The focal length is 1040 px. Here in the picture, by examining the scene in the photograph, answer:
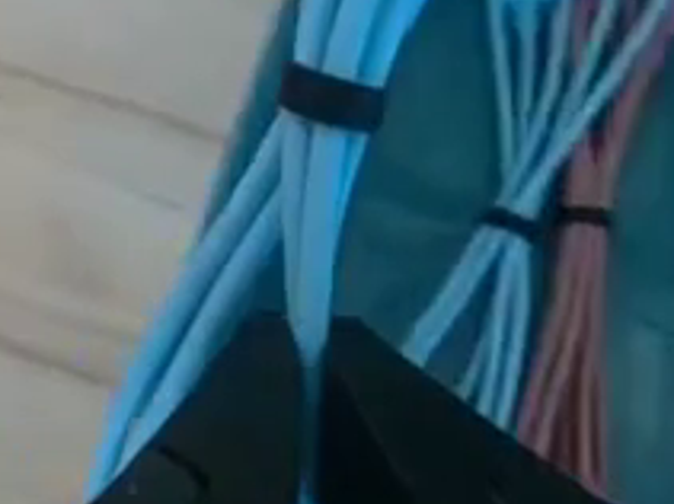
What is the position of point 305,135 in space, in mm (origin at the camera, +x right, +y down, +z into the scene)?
(-3, -11, 100)

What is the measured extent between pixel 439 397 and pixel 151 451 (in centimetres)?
2.5

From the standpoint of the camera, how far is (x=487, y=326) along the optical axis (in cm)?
26.0

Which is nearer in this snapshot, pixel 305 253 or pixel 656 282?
pixel 305 253

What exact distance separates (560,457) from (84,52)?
0.522ft

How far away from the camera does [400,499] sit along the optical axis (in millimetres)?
73

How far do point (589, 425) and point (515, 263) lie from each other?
0.135 ft

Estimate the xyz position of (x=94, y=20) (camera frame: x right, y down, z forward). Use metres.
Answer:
(-0.067, -0.064, 0.280)

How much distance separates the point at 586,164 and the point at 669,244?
0.03 meters

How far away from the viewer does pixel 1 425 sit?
25.5 centimetres

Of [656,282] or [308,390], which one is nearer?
[308,390]

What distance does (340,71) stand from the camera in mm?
97

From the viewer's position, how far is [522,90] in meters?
0.28

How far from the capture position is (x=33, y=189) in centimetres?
26.8

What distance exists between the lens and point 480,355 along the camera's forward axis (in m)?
0.26

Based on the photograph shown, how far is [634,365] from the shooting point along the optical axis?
0.865 feet

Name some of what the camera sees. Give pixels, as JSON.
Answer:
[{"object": "light blue cable", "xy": [372, 20]}]
